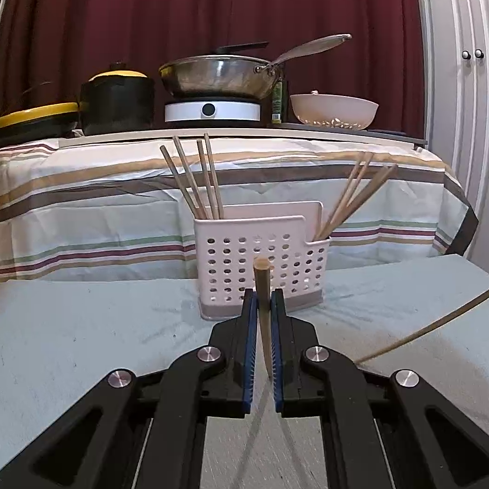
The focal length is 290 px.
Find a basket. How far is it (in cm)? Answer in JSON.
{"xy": [278, 230], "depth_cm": 35.2}
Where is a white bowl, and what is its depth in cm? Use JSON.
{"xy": [316, 110], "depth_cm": 62.6}
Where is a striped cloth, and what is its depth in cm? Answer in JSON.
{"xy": [96, 211], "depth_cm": 50.1}
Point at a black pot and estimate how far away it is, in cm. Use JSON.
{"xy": [117, 99], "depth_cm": 58.8}
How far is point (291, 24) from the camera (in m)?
0.899
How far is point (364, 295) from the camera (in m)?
0.436
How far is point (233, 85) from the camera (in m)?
0.591
